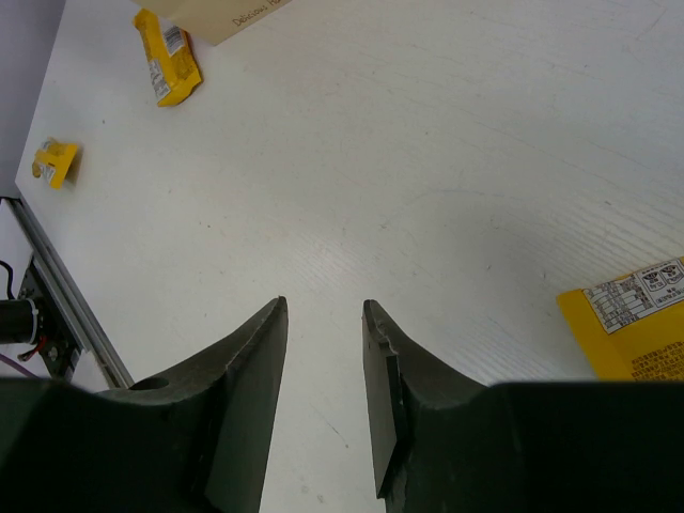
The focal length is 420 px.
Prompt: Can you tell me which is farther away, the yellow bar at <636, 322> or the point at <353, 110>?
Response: The point at <353, 110>.

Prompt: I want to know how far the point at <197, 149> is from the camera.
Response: Around 42.1 centimetres.

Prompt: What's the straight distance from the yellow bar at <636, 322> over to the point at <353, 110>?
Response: Around 22.5 centimetres.

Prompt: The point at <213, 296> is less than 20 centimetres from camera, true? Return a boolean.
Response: False

